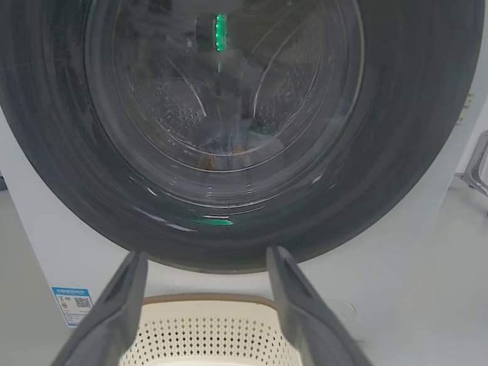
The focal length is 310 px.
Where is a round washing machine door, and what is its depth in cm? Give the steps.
Location: (49, 138)
Edge pixels: (10, 126), (452, 126)
Size in pixels = 452 - 10 = 442 px
Physical size ~ 43.9 cm
Distance = focal length * physical size / size in pixels = 310 * 43.9 / 442 = 30.8 cm
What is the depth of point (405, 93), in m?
0.29
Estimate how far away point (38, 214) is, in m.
0.43
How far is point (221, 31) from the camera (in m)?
0.33
